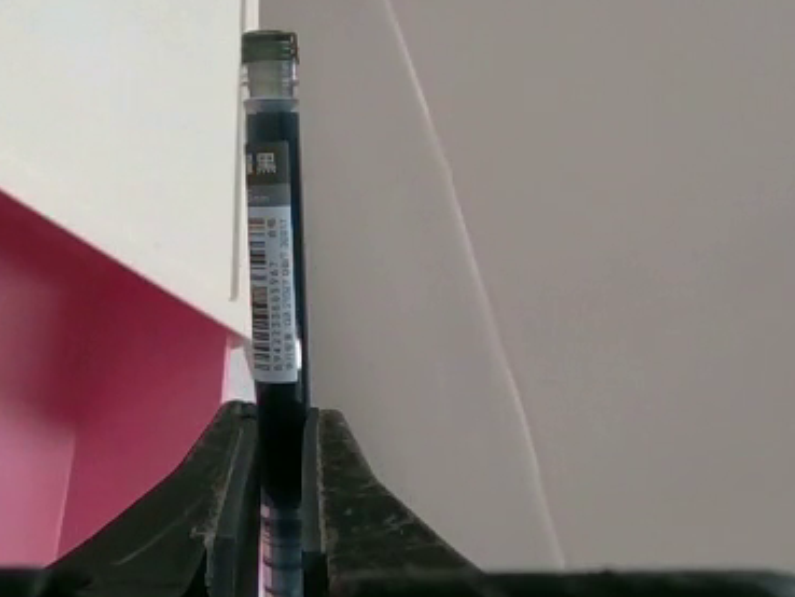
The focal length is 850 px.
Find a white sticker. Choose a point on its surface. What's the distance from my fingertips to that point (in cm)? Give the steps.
Where the fingertips would meet: pixel (289, 423), depth ≈ 14.9 cm
White sticker: pixel (270, 223), depth ≈ 14.0 cm
Ahead = object depth - fingertip depth = 14.0 - 14.9 = -0.9 cm
Right of the fingertips ≈ -0.3 cm
Down from the fingertips ≈ -3.4 cm
Straight-line distance = √(ahead² + right² + down²) = √((-0.9)² + (-0.3)² + (-3.4)²) = 3.5 cm
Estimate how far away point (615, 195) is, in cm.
53.0
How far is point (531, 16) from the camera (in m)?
0.542
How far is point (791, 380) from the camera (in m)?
0.493
